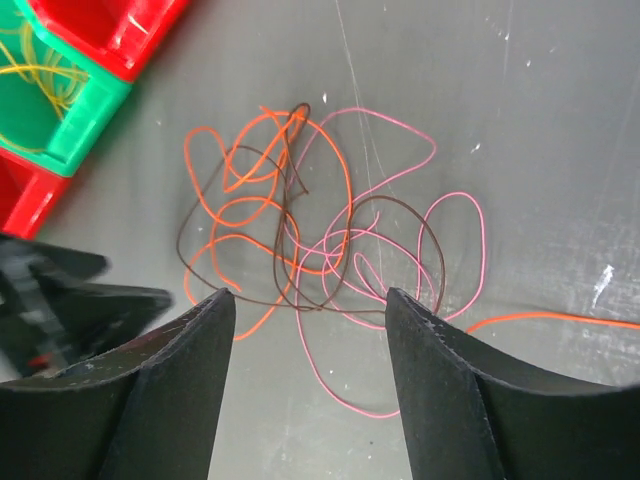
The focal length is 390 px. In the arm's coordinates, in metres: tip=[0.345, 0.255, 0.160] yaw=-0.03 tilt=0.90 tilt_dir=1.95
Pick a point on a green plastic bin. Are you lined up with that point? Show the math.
Green plastic bin: pixel (32, 125)
Where the gripper would land if lowered straight down: (402, 259)
Offset right in the image ≈ -0.348 m
Offset up in the image ≈ 0.114 m
Image right, in the arm's axes = (cos(yaw), sin(yaw)) = (cos(-0.03), sin(-0.03)) = (1.000, -0.030)
Image up, in the arm's axes = (-sin(yaw), cos(yaw)) = (0.030, 1.000)
Move = offset right × image right + offset up × image up = -0.348 × (1.000, -0.030) + 0.114 × (0.030, 1.000) = (-0.345, 0.124) m
New position = tip + move = (0.345, 0.255) + (-0.345, 0.124) = (0.000, 0.379) m
Length of the move = √((-0.345)² + 0.124²) = 0.367 m
Lined up (within 0.02 m)? 0.367 ≥ 0.02, so no
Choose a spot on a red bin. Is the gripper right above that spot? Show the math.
Red bin: pixel (118, 34)
Where the gripper would land if lowered straight down: (402, 259)
Offset right in the image ≈ -0.217 m
Offset up in the image ≈ 0.172 m
Image right, in the arm's axes = (cos(yaw), sin(yaw)) = (cos(-0.03), sin(-0.03)) = (1.000, -0.030)
Image up, in the arm's axes = (-sin(yaw), cos(yaw)) = (0.030, 1.000)
Move = offset right × image right + offset up × image up = -0.217 × (1.000, -0.030) + 0.172 × (0.030, 1.000) = (-0.212, 0.179) m
New position = tip + move = (0.345, 0.255) + (-0.212, 0.179) = (0.133, 0.434) m
Length of the move = √((-0.212)² + 0.179²) = 0.277 m
Lined up (within 0.02 m)? 0.277 ≥ 0.02, so no
